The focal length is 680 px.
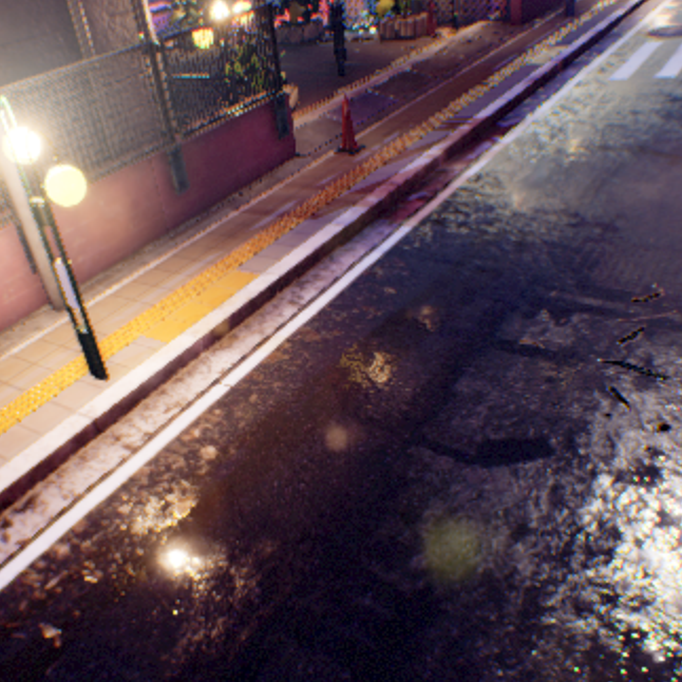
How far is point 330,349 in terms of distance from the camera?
6.41 metres

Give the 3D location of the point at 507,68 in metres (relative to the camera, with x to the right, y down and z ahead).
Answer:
(3.25, -5.42, 14.31)

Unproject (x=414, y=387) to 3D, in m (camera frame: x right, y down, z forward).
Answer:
(0.59, 0.41, 5.78)

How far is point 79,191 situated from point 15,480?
7.29 ft

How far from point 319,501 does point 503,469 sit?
1312 millimetres

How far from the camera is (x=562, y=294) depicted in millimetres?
6871

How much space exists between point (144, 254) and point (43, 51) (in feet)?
9.35

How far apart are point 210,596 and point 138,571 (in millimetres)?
569

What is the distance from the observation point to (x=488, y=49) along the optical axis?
16.0 metres

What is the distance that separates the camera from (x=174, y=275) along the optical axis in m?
7.67

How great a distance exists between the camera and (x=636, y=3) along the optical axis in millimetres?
18726

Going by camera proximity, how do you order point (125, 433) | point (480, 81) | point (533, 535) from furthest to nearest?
point (480, 81) → point (125, 433) → point (533, 535)

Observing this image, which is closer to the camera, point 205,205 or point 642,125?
point 205,205

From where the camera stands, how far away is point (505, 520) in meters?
4.47

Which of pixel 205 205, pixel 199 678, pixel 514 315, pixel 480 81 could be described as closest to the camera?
pixel 199 678

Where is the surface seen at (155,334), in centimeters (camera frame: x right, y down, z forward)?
(-186, -5, 653)

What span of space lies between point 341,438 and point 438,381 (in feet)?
3.47

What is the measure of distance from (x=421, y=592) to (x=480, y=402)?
192 cm

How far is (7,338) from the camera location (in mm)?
6690

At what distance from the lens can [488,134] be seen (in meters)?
11.4

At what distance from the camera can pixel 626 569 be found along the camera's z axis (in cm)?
409

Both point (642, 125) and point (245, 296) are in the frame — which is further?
point (642, 125)
